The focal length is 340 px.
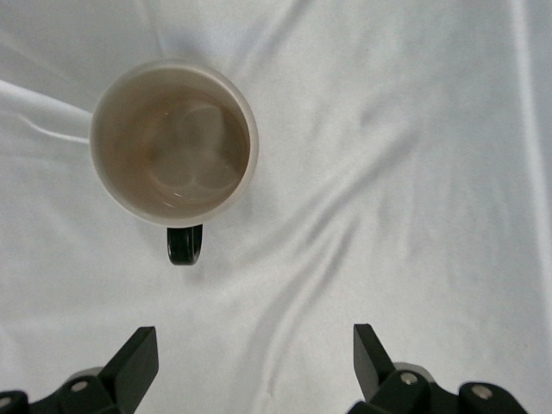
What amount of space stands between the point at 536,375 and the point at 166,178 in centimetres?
38.8

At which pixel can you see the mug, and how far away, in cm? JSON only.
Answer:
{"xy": [172, 143], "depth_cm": 25.6}

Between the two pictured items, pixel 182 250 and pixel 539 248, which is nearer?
pixel 182 250

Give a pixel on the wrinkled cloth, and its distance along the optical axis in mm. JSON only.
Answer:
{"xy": [397, 172], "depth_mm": 285}

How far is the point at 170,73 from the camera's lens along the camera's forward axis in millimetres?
229

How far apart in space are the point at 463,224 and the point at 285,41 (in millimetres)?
219

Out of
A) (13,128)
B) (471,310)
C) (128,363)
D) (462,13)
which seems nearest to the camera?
(128,363)

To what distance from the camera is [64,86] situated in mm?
249

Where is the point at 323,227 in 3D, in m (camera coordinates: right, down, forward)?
(0.038, 0.016, 0.282)

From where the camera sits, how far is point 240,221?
0.896ft

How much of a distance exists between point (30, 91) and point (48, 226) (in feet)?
0.334

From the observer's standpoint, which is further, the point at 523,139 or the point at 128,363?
the point at 523,139

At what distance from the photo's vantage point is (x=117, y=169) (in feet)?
0.725

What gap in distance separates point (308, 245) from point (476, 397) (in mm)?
193

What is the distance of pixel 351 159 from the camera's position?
278 millimetres

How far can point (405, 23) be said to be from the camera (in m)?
0.271

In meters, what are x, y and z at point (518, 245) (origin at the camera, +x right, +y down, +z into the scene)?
(0.222, 0.034, 0.305)

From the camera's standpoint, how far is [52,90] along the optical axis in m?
0.248

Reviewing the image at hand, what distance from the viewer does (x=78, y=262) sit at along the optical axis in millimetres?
263
